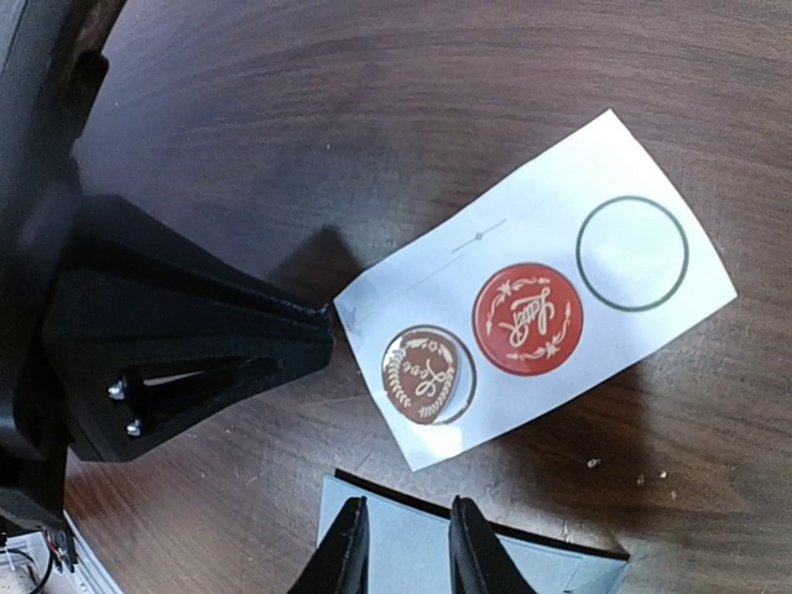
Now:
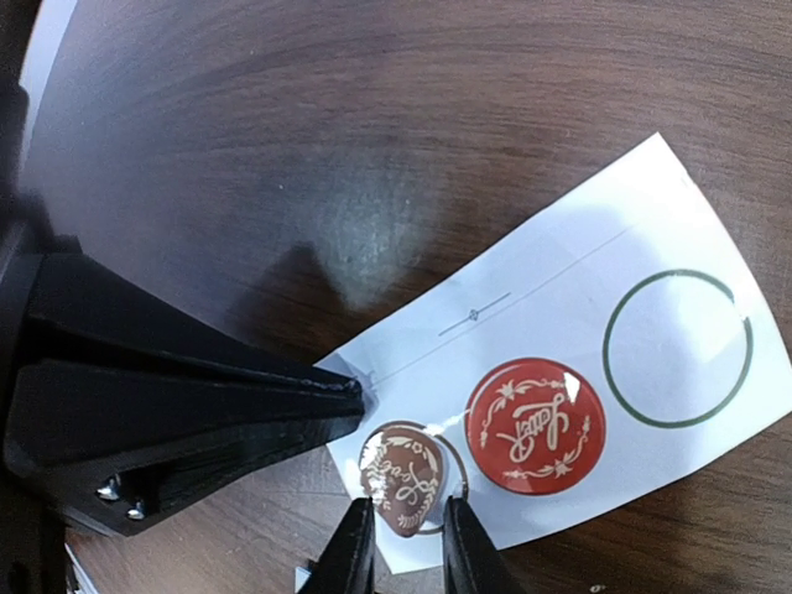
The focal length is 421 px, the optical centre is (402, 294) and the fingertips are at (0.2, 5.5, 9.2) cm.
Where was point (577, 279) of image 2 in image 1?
[555, 205]
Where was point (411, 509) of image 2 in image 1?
[430, 399]
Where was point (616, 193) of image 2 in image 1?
[587, 145]
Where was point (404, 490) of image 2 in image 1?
[423, 386]
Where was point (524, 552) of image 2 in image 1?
[529, 431]
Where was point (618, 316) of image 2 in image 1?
[585, 229]
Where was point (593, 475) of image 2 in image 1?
[577, 354]
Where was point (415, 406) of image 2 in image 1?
[431, 311]
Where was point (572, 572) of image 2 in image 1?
[572, 447]
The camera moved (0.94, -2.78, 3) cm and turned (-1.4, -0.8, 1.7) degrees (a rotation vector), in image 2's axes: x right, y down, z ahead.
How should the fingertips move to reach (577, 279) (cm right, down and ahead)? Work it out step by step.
Same point in image 1: (555, 205)
Lens distortion: too large to triangulate
Depth ~ 8.6 cm
Right of the camera ~ 3.8 cm
Down from the camera ~ -0.3 cm
From the fingertips = (right, down, depth) - fingertips = (3.8, -0.3, 8.6) - (0.2, 5.5, 9.2) = (3.6, -5.8, -0.6) cm
Would closing now pinch that exact spot? no
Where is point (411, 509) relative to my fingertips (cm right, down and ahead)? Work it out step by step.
Same point in image 1: (430, 399)
Lens distortion: too large to triangulate
Depth ~ 10.2 cm
Right of the camera ~ 0.3 cm
Down from the camera ~ 5.7 cm
From the fingertips = (right, down, depth) - fingertips = (0.3, 5.7, 10.2) - (0.2, 5.5, 9.2) = (0.1, 0.2, 1.0) cm
Would closing now pinch that exact spot? maybe
